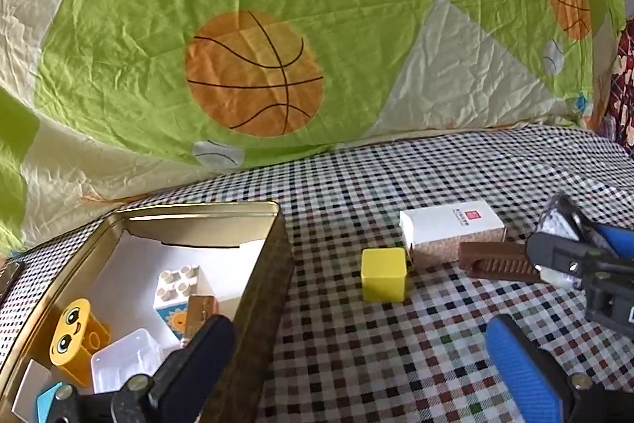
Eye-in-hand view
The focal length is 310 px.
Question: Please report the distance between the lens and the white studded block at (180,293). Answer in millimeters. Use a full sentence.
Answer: The depth of the white studded block at (180,293) is 156 mm.

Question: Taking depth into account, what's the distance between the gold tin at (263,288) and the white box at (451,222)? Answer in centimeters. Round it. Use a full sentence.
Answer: A straight line from the gold tin at (263,288) to the white box at (451,222) would be 15 cm long.

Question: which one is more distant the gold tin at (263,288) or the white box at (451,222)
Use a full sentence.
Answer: Between the white box at (451,222) and the gold tin at (263,288), the one that lies farther from the camera is the white box.

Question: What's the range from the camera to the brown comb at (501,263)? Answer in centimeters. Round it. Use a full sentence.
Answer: The brown comb at (501,263) appears at a camera distance of 20 cm.

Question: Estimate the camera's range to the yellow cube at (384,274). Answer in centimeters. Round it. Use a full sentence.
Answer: Measured from the camera, the yellow cube at (384,274) is 19 cm away.

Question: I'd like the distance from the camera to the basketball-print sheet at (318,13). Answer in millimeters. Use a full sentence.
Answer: In this image, the depth of the basketball-print sheet at (318,13) is roughly 278 mm.

